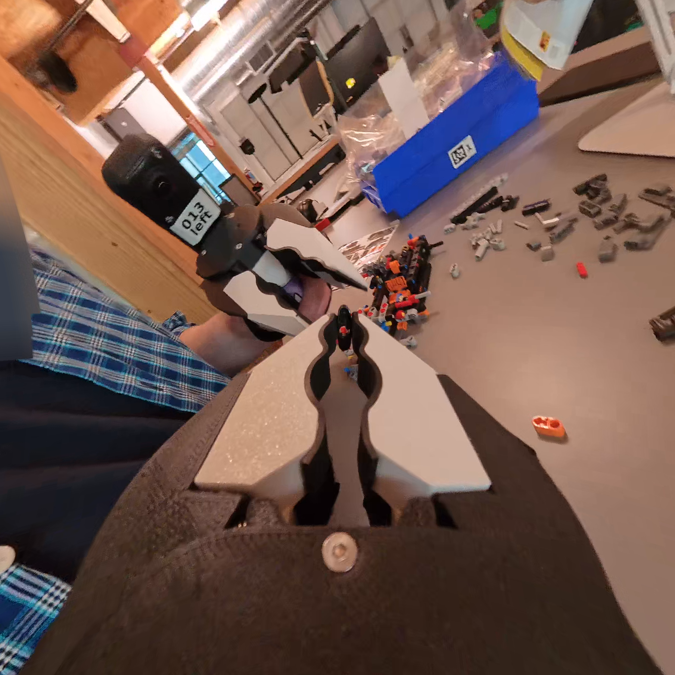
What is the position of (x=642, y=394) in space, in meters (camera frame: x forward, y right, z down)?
(0.161, 0.167, 0.031)

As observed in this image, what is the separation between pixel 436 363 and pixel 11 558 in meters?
0.278

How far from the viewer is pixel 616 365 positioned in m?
0.178

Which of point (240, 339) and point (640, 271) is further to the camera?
point (240, 339)

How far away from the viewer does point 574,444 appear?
0.539ft

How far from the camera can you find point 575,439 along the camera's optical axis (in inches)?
6.54

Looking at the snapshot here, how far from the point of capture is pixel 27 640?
0.401 ft

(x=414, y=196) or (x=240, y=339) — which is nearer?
(x=240, y=339)

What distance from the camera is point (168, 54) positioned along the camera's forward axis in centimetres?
474.5

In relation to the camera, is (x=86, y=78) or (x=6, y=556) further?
(x=86, y=78)

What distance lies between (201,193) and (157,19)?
5710 mm

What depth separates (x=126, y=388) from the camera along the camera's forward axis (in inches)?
8.95

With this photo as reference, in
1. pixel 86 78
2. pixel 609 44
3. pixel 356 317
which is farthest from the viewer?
pixel 86 78

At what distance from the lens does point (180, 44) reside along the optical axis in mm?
4895

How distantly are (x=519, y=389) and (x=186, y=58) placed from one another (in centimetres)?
721.4

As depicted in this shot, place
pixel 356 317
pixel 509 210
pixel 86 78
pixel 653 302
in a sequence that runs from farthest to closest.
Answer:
pixel 86 78 → pixel 509 210 → pixel 653 302 → pixel 356 317

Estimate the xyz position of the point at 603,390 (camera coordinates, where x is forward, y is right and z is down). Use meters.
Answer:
(0.173, 0.156, 0.031)

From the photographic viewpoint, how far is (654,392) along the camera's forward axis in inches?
6.23

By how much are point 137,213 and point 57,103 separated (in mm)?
5289

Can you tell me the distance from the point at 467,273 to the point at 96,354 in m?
0.349

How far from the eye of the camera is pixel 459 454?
6.9 centimetres

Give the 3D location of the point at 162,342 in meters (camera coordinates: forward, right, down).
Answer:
(0.296, -0.171, 0.005)

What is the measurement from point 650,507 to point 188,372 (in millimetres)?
326
